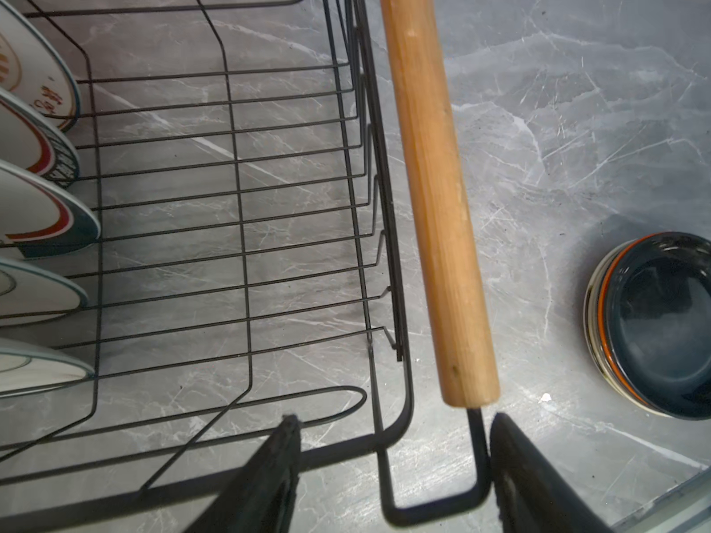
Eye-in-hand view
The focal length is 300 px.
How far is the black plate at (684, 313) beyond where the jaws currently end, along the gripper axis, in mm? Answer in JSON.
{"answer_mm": 161}
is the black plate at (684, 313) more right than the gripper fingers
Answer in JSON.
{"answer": true}
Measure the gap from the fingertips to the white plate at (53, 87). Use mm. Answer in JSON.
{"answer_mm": 368}
